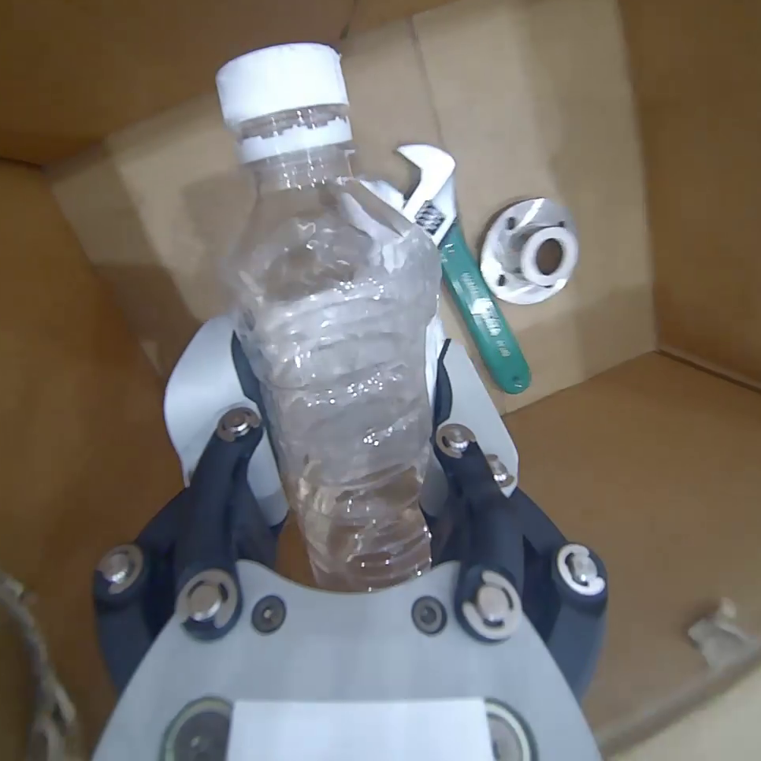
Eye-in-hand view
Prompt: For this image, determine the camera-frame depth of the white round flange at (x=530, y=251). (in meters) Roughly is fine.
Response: About 0.19 meters.

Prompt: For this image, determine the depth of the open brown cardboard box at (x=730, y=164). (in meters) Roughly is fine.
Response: About 0.16 meters.

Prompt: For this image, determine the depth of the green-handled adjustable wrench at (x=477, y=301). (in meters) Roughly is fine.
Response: About 0.21 meters.

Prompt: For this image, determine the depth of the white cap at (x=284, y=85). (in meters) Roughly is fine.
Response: About 0.08 meters.

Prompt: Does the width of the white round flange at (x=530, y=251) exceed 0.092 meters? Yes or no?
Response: No.

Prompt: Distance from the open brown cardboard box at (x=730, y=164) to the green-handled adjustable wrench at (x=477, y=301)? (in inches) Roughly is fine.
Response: About 5 inches.

